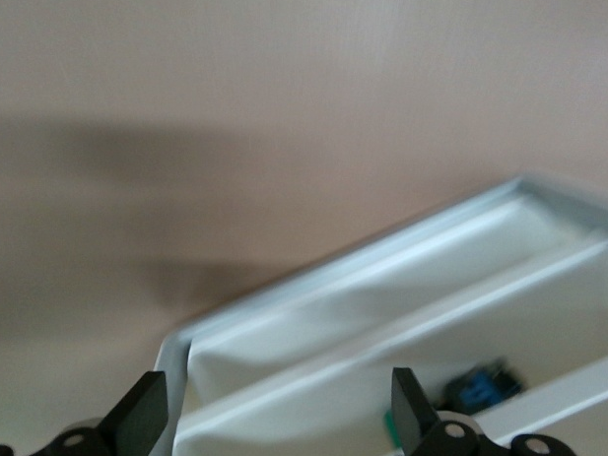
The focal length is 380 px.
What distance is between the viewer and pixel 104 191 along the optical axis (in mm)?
237

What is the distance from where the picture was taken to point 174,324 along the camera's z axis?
284 mm

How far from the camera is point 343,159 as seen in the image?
24.9 centimetres

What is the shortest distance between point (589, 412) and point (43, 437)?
38.3 cm

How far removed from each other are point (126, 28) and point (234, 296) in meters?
0.180

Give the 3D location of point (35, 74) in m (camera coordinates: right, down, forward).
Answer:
(-0.144, -0.083, 0.206)

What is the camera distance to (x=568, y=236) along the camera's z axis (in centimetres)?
22.3

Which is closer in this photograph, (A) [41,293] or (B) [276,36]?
(B) [276,36]

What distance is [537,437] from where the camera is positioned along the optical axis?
0.096 meters

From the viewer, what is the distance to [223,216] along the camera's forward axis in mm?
254

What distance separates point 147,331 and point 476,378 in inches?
8.85

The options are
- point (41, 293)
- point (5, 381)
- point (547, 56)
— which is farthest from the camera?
point (5, 381)

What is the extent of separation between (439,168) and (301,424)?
184 mm

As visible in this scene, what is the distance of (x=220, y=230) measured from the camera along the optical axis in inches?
10.16

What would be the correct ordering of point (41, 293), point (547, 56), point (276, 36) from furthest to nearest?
point (41, 293) > point (547, 56) > point (276, 36)

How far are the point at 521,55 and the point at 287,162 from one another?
16.0cm

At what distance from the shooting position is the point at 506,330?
20.3 cm

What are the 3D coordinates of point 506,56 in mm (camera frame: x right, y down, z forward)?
(125, -106, 236)

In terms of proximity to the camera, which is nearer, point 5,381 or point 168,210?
point 168,210

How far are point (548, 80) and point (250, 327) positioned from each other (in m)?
0.258

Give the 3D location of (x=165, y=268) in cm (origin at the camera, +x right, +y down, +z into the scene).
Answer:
(-9.6, 2.8, 26.4)

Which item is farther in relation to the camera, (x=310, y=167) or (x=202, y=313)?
(x=202, y=313)

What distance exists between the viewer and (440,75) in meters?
0.235
